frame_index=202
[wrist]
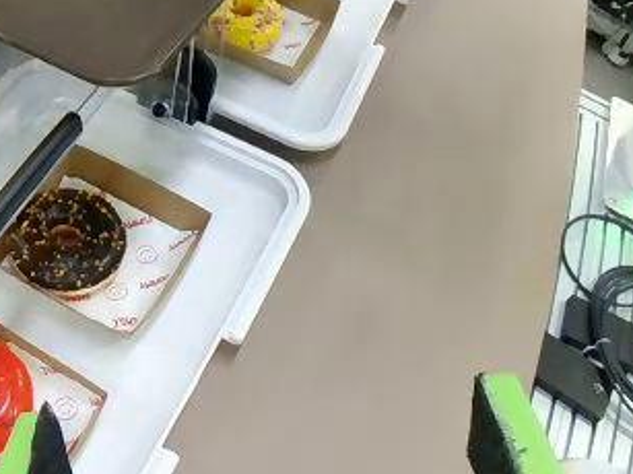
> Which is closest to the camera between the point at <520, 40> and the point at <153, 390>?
point at <153, 390>
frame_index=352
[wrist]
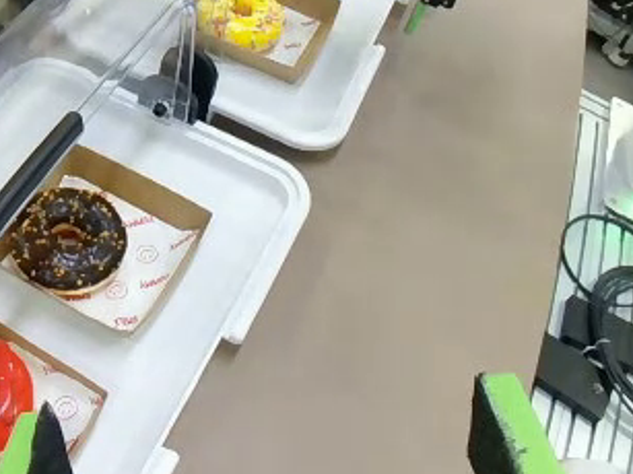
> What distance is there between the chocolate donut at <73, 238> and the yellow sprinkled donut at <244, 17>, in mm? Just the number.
319
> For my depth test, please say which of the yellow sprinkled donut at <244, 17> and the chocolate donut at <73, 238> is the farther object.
yellow sprinkled donut
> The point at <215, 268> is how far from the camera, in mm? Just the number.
602
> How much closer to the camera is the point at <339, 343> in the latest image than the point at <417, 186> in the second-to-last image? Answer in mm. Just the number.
113
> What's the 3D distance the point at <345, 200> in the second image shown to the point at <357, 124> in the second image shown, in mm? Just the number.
96
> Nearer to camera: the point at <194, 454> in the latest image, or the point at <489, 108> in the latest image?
point at <194, 454> in the latest image
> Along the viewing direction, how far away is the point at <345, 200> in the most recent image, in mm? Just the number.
686
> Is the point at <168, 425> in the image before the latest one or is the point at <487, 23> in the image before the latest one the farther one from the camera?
point at <487, 23> in the image before the latest one
